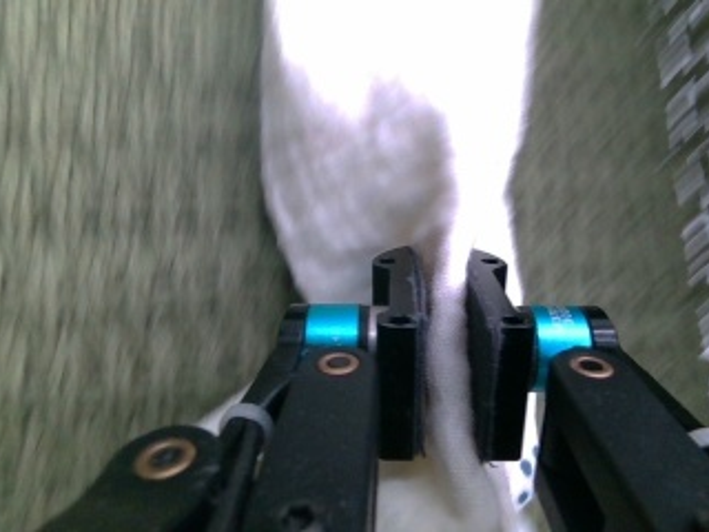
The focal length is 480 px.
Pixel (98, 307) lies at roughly 12 cm from the camera.
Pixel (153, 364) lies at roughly 12 cm from the camera.
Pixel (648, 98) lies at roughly 17 cm from the camera.
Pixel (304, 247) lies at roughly 11 cm from the camera.
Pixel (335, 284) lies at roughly 11 cm from the camera.
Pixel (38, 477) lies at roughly 11 cm from the camera.
